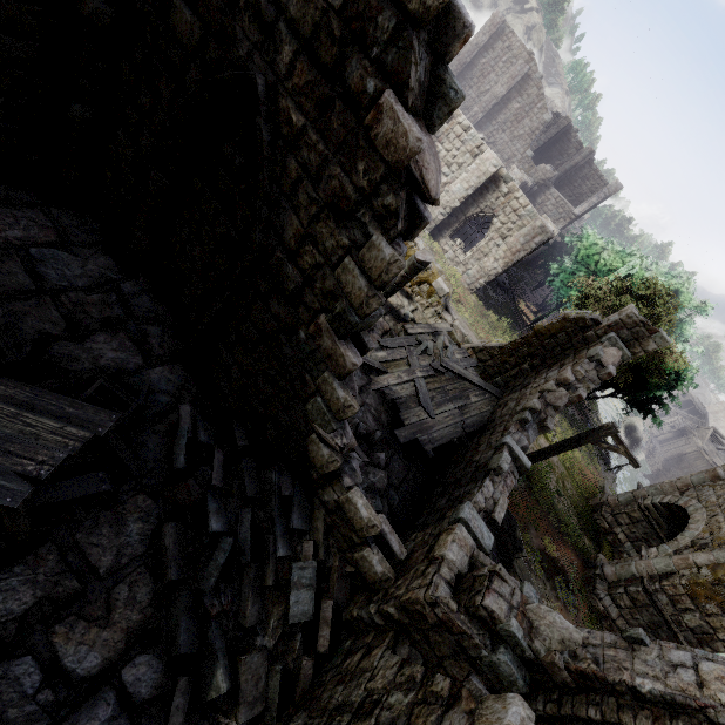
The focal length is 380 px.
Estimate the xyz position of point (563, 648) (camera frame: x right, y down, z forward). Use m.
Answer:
(2.32, 3.29, 4.33)

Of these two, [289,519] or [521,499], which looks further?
[521,499]

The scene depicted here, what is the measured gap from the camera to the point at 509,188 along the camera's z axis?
73.1 feet

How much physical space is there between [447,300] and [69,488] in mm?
12501

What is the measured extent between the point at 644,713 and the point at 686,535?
49.8 ft

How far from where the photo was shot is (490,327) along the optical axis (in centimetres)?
2411

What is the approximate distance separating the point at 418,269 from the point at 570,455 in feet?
51.6

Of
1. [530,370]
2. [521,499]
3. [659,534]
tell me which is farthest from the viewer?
[659,534]

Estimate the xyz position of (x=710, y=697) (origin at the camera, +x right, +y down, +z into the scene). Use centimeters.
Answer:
(332, 319, 357)

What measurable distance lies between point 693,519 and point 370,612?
56.1 feet

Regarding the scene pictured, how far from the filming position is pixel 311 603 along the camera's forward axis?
522 centimetres

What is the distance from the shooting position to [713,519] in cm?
1489

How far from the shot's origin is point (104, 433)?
455cm

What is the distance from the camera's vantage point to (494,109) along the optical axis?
38.1 metres

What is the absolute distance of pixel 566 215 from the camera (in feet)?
124

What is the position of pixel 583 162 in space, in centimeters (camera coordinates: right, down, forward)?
(2562, -2312, 4302)

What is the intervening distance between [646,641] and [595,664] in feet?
2.09

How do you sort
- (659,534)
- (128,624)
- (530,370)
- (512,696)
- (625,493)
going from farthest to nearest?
(625,493) → (659,534) → (530,370) → (128,624) → (512,696)

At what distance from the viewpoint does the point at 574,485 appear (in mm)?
19815

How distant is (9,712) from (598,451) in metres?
34.0

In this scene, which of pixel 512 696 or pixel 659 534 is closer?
pixel 512 696

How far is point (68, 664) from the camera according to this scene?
3985 mm

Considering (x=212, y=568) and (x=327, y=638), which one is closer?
(x=212, y=568)
